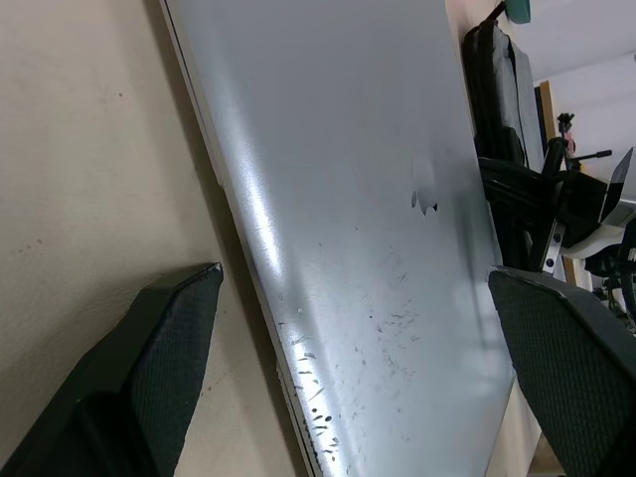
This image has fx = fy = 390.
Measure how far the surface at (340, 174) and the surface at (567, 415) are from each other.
~8.3 centimeters.
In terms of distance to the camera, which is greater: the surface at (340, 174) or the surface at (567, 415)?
The surface at (340, 174).
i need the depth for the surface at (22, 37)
~7.4 centimeters.
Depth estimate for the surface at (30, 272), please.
~7.1 centimeters.
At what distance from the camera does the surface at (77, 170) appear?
~8.0 centimeters.
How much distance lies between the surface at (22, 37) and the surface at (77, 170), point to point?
~2.7 centimeters.
